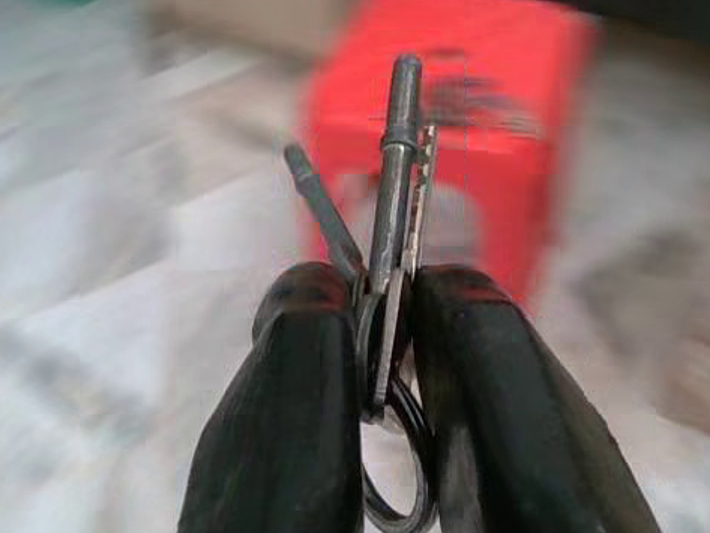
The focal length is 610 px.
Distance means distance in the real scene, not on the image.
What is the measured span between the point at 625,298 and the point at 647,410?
183 mm

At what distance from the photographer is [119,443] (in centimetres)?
90.7

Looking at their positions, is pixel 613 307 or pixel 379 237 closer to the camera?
pixel 379 237

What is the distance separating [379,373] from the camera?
0.274 feet

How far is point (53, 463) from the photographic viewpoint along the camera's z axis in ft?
2.95

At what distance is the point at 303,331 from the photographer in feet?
0.23

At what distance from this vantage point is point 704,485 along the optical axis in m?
0.83

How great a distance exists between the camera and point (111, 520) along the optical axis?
85.6cm

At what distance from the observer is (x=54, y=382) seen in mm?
974

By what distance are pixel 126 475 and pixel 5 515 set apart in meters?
0.18

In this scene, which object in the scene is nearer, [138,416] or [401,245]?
[401,245]

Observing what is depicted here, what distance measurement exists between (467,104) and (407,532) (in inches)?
23.36

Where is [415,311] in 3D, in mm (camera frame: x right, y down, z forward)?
(9, 7, 88)

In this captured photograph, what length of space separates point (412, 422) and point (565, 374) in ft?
0.07

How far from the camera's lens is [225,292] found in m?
1.04

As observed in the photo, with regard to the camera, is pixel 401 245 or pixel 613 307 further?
pixel 613 307

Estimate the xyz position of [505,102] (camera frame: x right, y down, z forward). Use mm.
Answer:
(156, -169, 632)

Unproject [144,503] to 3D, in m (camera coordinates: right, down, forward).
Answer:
(-0.301, 0.340, 0.864)

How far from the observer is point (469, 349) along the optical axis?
68 millimetres

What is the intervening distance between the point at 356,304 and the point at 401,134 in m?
0.03

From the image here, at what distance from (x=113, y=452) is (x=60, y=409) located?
12.1 centimetres
